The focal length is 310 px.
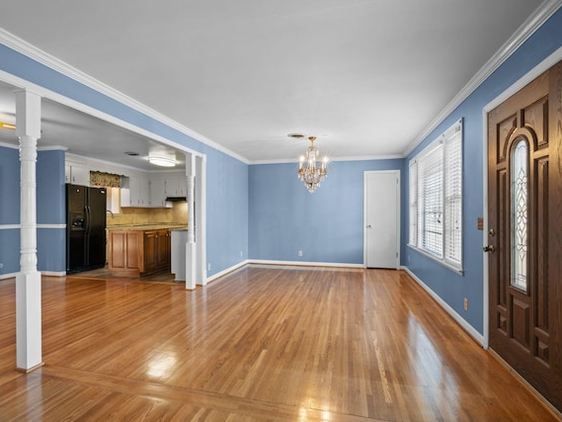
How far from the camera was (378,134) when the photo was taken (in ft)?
17.2

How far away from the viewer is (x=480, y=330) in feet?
9.85

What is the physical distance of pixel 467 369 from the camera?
251 centimetres

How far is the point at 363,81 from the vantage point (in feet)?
10.2

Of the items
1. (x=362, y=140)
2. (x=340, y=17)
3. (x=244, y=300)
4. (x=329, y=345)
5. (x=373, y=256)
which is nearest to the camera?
(x=340, y=17)

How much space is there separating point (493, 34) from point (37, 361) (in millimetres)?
4348

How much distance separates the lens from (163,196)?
28.4 feet

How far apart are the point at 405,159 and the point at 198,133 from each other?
175 inches

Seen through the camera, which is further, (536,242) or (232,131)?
(232,131)

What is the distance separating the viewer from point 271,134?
513 cm

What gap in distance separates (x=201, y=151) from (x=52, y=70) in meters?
2.78

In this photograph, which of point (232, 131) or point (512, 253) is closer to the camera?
point (512, 253)

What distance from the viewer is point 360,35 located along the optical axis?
229 cm

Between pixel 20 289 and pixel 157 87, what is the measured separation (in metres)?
2.20

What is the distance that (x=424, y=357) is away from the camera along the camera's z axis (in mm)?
2709

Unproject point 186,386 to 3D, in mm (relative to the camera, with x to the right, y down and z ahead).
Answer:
(-682, 1261, 2224)

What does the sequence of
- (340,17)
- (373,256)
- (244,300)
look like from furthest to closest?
(373,256) > (244,300) > (340,17)

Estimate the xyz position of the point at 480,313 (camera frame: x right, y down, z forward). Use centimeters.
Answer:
(188, 97, 301)

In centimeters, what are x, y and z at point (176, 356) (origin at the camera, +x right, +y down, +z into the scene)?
(-91, 126, 269)

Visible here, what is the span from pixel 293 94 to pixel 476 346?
3058 millimetres

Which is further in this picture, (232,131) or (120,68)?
(232,131)

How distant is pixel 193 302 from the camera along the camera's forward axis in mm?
4300

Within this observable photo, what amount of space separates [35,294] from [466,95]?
4.49 m
